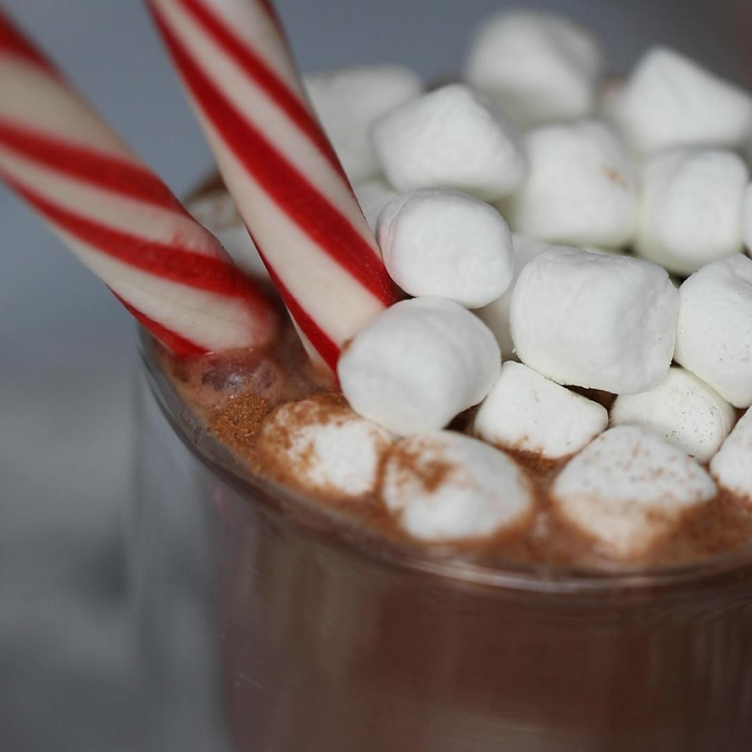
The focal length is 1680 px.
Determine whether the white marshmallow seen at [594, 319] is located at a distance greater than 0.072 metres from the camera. yes
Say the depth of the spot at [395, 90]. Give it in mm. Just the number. 175
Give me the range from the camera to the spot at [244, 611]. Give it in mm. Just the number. 149
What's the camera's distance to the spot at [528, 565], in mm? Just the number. 131
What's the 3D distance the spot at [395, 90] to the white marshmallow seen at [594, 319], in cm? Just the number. 4.8
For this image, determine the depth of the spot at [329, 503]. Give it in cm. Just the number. 13.5
